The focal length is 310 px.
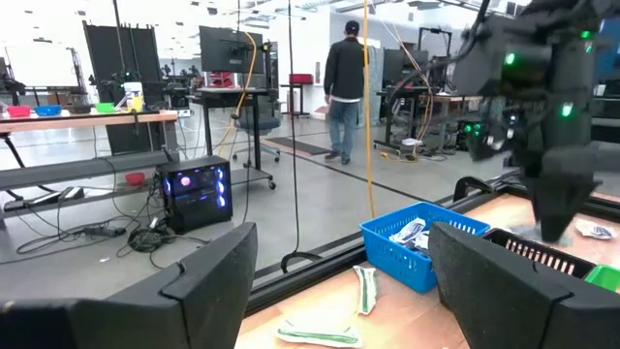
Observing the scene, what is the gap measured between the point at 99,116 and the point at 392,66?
114.04 inches

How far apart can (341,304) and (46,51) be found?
11.205ft

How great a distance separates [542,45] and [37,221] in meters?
2.68

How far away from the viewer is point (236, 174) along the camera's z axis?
103.53 inches

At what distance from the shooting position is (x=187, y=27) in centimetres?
378.1

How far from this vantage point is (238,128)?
8.639 ft

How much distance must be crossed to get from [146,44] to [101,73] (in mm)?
397

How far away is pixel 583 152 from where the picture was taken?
0.912 ft

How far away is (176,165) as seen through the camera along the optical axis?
6.092 ft

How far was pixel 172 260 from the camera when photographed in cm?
163.7

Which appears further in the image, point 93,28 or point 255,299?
point 93,28

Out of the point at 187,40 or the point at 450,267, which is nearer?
the point at 450,267

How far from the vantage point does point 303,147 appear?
12.504ft

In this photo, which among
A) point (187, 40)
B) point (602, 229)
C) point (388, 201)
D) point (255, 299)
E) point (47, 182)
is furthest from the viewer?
point (187, 40)

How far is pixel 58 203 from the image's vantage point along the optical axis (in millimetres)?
2056

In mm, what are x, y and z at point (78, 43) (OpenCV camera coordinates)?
(-2535, -1458, 3365)

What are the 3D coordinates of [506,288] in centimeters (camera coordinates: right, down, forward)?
(4.3, 2.5, 6.9)
